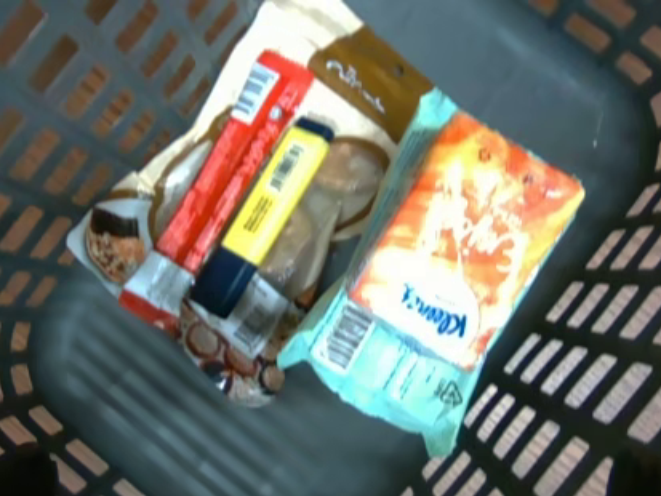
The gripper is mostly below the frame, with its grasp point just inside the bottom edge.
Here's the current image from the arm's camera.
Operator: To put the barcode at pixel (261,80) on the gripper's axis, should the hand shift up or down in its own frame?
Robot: up
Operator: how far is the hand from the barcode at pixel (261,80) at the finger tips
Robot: around 234mm
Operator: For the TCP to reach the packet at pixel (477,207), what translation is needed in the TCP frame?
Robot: right by 52mm, up by 20mm and forward by 99mm
